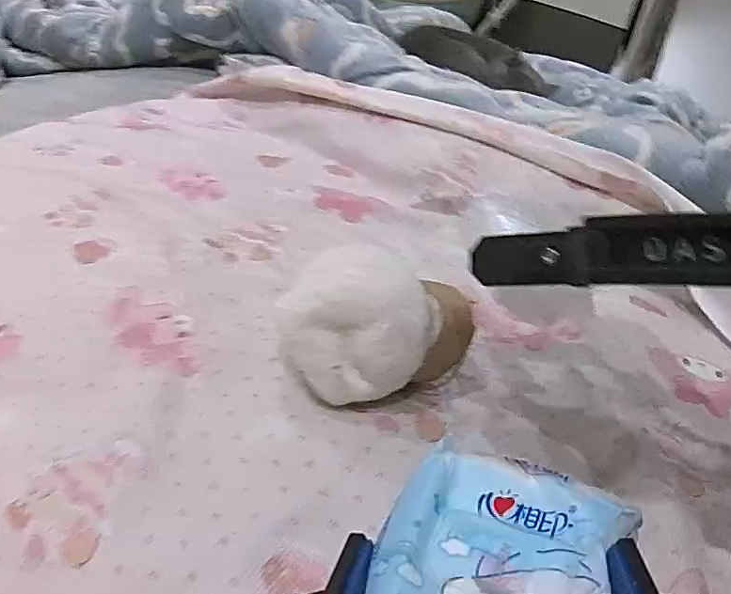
> Is the surface at (595, 23) nearer to the point the photo was taken from than the surface at (361, 191)? True or false?
False
> Give me the range from the camera to the surface at (207, 242). (in cm) A rough figure will do. Leave out the unit.
36
> What's the z-distance of the surface at (180, 161) from the camera? (in cm) A rough figure will do. Leave out the unit.
47
> How far into the scene is the surface at (325, 85), counting from the camera? (in cm) A rough figure will do. Leave out the unit.
53
> i need the depth for the surface at (401, 104)
(in cm) A rough figure will do. Leave out the unit.
49
> How far off is the surface at (286, 559) from whoever took this picture? (in cm) A rough figure will do. Leave out the unit.
17
